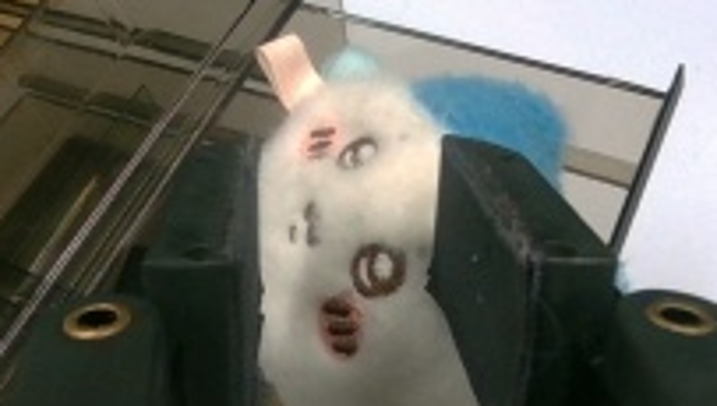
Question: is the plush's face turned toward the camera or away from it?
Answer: It's turned toward the camera, with the eyes and cheeks visible.

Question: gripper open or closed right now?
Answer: It's closed on the plush toy, with a jaw pressed against each side.

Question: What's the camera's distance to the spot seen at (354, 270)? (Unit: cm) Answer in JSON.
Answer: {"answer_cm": 10.8}

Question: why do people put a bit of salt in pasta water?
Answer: It seasons the pasta from the inside as it cooks.

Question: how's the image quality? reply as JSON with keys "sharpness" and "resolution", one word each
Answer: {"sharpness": "soft", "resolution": "low"}

